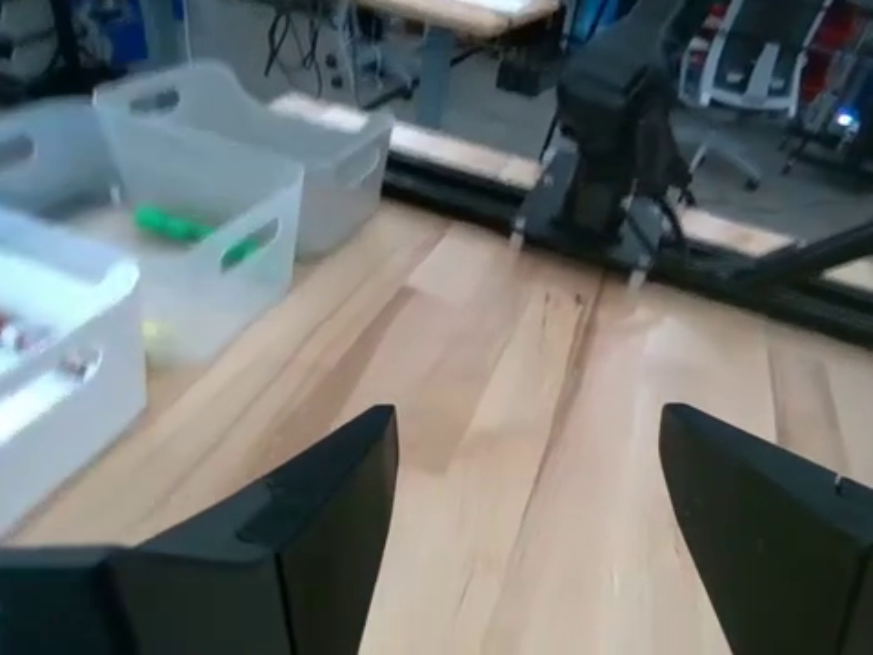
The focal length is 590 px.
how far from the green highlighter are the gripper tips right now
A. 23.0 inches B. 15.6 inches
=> B
